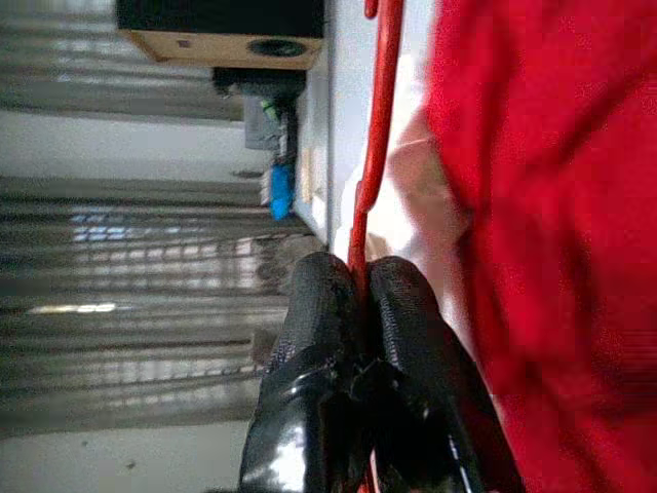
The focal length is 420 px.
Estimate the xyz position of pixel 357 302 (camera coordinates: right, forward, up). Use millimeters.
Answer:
(5, 76, -11)

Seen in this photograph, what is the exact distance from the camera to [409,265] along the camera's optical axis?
0.087 meters

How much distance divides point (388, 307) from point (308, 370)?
0.020 metres

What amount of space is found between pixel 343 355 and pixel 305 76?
3.095 feet

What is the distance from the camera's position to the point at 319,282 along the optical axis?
7.6 centimetres

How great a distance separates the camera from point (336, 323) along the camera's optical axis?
66 millimetres

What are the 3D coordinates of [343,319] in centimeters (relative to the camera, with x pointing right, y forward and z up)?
(0.3, 6.7, -1.3)

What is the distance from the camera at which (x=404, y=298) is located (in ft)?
0.243

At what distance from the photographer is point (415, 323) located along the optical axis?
68 millimetres

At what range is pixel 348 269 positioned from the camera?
8.7cm

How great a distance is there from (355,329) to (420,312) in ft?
0.040

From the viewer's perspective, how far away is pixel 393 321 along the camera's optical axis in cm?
6.9

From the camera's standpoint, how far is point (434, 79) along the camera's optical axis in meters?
0.212

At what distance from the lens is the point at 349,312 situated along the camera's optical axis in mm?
70

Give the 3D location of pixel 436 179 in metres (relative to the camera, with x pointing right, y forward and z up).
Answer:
(0.057, 0.214, 0.033)
